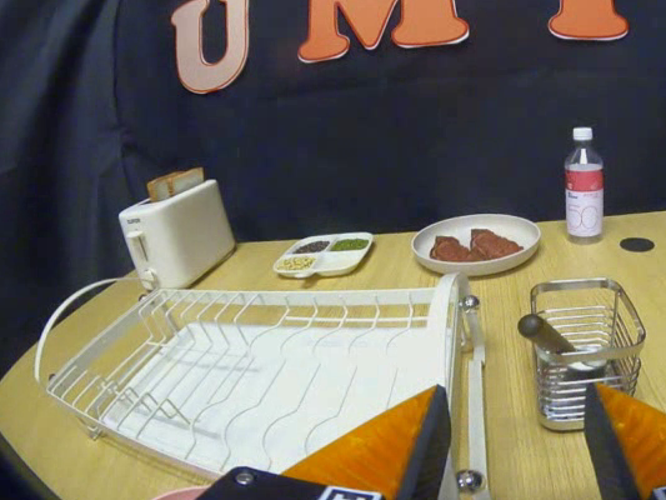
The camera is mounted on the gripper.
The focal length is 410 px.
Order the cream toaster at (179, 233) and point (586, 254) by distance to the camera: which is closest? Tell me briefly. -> Of the cream toaster at (179, 233) and point (586, 254), the shallower in depth is point (586, 254).
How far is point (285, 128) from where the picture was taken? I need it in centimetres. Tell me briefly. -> From where the picture was taken, point (285, 128) is about 81.4 centimetres away.
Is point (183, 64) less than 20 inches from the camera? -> nope
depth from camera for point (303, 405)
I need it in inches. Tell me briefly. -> The depth of point (303, 405) is 13.1 inches.
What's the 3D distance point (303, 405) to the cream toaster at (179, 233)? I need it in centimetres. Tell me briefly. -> The actual distance between point (303, 405) and the cream toaster at (179, 233) is close to 42.4 centimetres.
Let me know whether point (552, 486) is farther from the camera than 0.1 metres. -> yep
